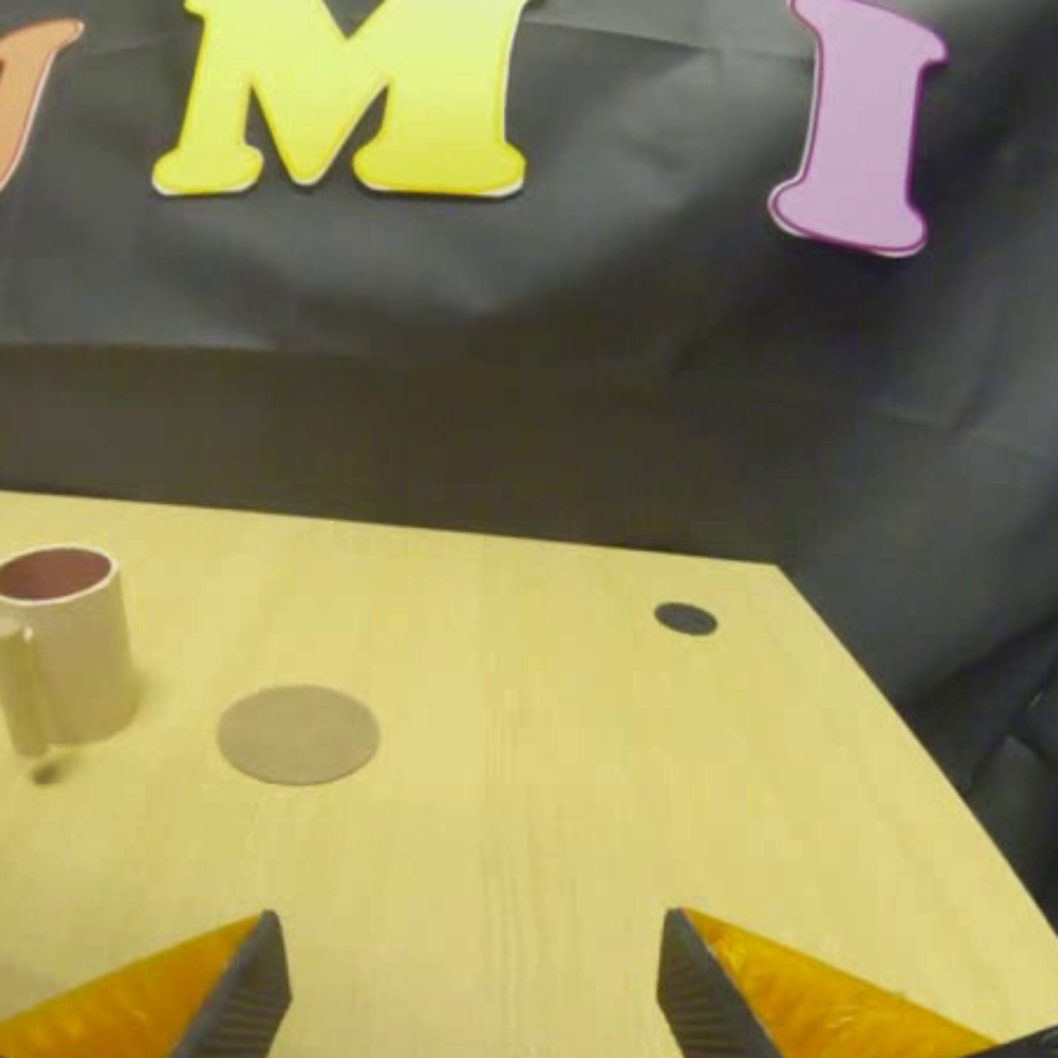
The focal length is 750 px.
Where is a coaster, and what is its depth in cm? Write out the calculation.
Pixel: (301, 733)
Edge pixels: (219, 735), (376, 735)
Size in pixels = 376 − 219 = 157 px
Actual size ≈ 9.1 cm
Depth = focal length × actual size ÷ size in pixels = 750 × 9.1 ÷ 157 = 43.5 cm
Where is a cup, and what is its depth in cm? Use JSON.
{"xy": [62, 608], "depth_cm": 33.7}
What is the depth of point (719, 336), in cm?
59.6
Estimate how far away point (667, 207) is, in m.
0.540
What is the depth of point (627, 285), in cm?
57.7
